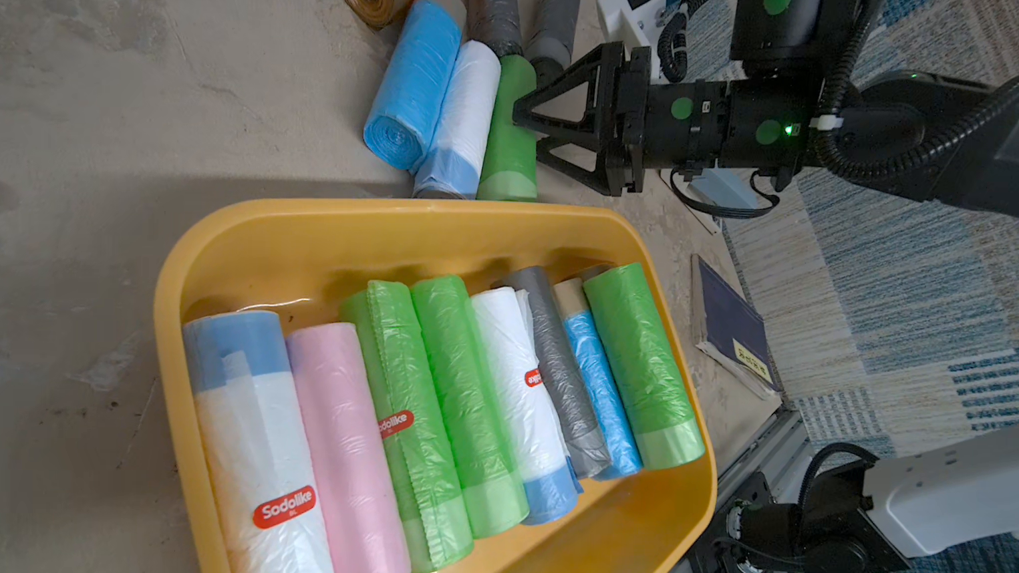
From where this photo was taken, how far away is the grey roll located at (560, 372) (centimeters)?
Looks like 32.0 cm.
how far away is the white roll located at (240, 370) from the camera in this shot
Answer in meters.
Approximately 0.194 m.
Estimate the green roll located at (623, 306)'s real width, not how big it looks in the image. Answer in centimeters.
About 4.6 cm across.
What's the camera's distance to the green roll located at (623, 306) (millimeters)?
Its depth is about 339 mm.
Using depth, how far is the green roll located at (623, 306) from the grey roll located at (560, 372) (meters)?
Around 0.070 m, point to point.
